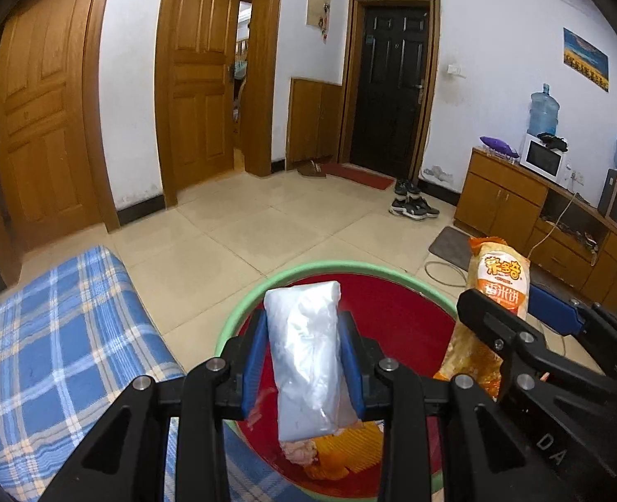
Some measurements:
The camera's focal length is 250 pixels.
The Euclidean distance from the cloudy white plastic bag at (307,358) to the surface at (369,89) measures 2.8 metres.
From the viewpoint of this photo, the cloudy white plastic bag at (307,358) is 0.1 metres away.
From where the picture was taken, the surface at (362,222) is about 1.5 metres away.
The estimated depth of the surface at (499,136) from the camera is 1.4 metres.
Checking the surface at (369,89) against the surface at (430,237), the farther from the camera turns out to be the surface at (369,89).
Depth-wise, of the surface at (385,265) and the surface at (416,130), the nearer is the surface at (385,265).
distance from the surface at (499,136) to the surface at (385,265) is roughly 1.5 metres
